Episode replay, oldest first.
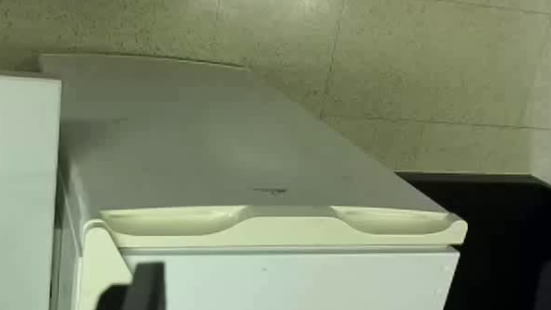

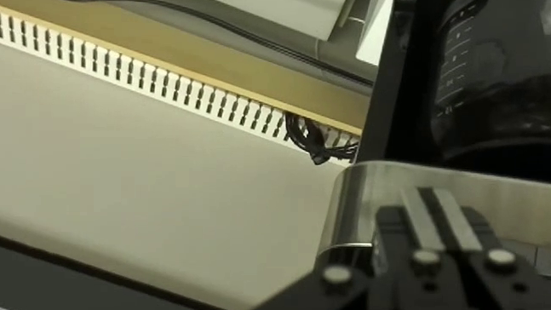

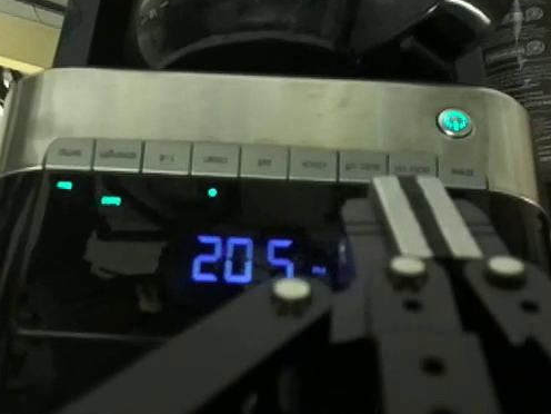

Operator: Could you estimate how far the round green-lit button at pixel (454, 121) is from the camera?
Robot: Approx. 27 cm
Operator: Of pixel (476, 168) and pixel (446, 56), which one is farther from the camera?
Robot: Pixel (446, 56)
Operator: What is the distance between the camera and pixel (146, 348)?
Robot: Approx. 25 cm
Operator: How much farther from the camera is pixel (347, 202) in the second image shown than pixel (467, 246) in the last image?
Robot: 13 cm
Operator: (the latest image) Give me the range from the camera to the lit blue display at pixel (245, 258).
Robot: Approx. 25 cm
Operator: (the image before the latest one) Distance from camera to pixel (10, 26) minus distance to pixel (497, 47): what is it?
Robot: Approx. 30 cm
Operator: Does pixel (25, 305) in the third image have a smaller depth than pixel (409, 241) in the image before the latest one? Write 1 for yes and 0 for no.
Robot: 0
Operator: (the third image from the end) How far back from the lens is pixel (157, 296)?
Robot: Approx. 14 cm
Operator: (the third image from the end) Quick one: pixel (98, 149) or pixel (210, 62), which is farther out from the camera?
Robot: Pixel (210, 62)
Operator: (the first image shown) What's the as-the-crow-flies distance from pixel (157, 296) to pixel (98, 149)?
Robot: Approx. 81 cm
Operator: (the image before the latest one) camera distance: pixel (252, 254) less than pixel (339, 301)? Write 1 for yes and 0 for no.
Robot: 0
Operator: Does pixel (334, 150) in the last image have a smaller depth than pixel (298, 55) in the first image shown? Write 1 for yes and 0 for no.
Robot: 1
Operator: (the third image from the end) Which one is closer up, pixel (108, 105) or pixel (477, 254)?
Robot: Pixel (108, 105)
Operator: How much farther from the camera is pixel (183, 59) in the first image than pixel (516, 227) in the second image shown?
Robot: 138 cm
